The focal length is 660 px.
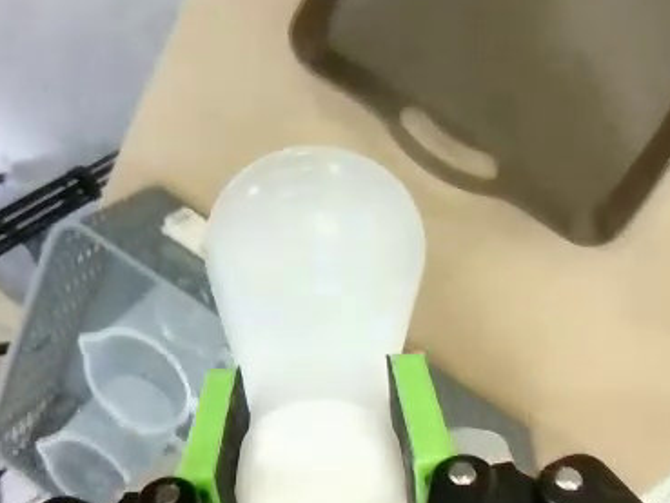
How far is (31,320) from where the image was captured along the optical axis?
1.660 ft

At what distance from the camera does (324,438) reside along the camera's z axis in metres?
0.127

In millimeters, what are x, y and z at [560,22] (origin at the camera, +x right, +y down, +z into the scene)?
(165, -161, 436)

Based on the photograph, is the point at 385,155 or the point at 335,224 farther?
the point at 385,155

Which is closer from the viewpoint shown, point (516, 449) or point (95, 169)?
point (516, 449)

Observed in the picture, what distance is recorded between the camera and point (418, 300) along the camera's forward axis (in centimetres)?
55.1

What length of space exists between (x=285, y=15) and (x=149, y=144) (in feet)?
0.546

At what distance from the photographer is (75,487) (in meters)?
0.586

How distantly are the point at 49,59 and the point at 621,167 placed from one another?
4.838 ft

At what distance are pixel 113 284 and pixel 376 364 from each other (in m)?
0.505

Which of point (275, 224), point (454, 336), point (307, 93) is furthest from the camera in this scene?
point (454, 336)

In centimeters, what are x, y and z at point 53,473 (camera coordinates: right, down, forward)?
(-26.8, 22.0, 57.6)

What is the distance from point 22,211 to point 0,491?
0.940 metres

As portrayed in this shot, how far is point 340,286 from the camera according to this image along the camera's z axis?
177mm

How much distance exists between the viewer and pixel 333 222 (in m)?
0.197

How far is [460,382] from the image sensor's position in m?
0.574

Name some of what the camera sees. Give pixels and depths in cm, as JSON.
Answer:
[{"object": "translucent white conical flask", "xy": [309, 300], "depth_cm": 17.1}]

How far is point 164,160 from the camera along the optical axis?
55.3cm
